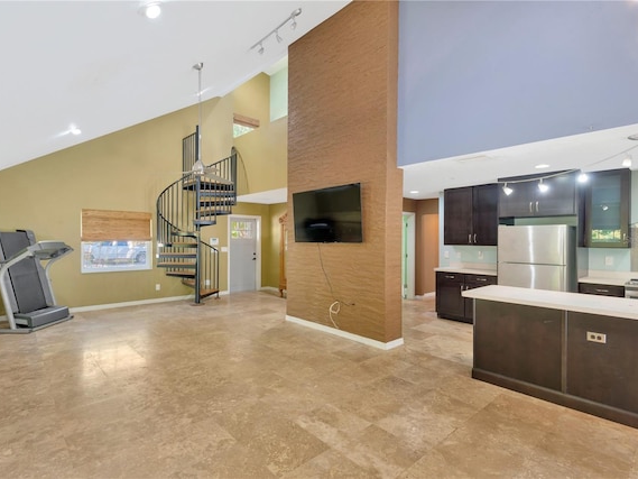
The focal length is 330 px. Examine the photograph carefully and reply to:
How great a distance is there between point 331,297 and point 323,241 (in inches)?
32.2

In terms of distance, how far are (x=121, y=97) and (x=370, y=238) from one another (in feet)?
11.0

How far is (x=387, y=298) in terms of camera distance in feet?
13.6

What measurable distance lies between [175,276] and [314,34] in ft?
17.1

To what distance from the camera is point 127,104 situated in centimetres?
401

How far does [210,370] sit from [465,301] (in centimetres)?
420

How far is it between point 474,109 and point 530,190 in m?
2.23

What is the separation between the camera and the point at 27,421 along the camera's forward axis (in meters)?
2.42

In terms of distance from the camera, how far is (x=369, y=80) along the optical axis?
13.9 feet

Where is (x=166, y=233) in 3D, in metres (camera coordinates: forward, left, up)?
(6.78, 3.21, 0.12)

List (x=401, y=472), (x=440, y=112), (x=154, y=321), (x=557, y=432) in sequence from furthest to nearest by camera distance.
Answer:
1. (x=154, y=321)
2. (x=440, y=112)
3. (x=557, y=432)
4. (x=401, y=472)

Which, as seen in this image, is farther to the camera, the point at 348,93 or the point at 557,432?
the point at 348,93

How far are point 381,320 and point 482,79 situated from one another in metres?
2.92

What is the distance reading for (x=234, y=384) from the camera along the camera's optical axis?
10.2 feet

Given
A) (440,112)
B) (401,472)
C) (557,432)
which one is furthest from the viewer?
(440,112)

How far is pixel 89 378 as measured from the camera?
3159mm

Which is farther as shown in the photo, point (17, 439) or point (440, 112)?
point (440, 112)

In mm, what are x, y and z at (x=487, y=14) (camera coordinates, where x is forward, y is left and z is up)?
(3495, -1743, 2345)

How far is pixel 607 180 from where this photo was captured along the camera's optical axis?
4528 millimetres

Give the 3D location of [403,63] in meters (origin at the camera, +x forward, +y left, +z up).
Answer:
(4.17, -1.05, 2.21)

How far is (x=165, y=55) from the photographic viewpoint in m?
3.17

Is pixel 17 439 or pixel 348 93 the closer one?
pixel 17 439

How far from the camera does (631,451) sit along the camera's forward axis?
7.33 feet
